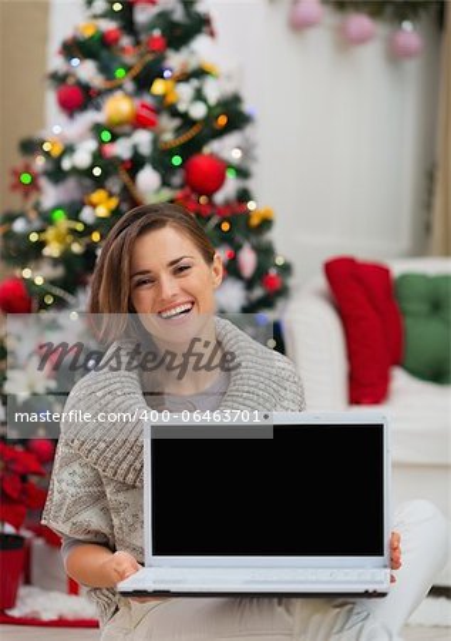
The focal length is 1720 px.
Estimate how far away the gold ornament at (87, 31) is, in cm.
470.4
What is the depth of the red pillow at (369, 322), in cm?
465.3
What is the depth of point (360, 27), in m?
5.907
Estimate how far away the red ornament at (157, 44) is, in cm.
462.5
